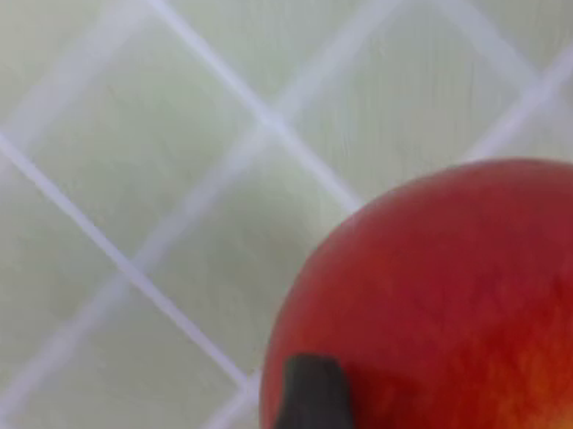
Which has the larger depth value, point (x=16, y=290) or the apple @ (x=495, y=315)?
point (x=16, y=290)
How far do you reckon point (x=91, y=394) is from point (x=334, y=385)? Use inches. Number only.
5.0
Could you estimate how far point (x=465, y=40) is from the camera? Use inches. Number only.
8.3
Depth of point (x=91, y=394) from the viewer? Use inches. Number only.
8.4
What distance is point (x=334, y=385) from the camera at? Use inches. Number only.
3.9
